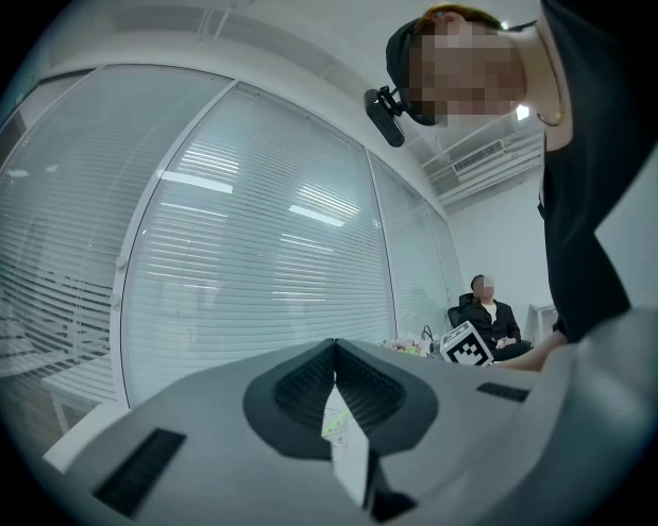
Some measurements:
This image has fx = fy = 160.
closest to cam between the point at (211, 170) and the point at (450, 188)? the point at (211, 170)
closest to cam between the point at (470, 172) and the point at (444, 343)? the point at (444, 343)
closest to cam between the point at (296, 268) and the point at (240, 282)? the point at (240, 282)
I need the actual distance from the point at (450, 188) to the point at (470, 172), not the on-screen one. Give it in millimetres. 570 mm
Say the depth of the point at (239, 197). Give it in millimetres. 488 mm
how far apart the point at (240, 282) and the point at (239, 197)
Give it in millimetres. 291 mm
